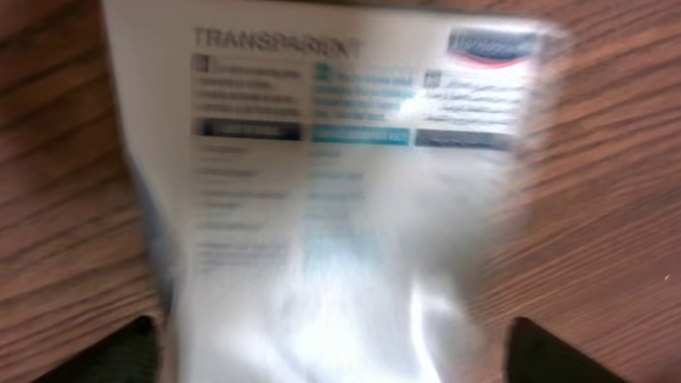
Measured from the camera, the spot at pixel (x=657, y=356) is 24 cm away.
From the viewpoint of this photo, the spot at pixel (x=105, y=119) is 10 cm away.
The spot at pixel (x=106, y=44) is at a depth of 9 cm.
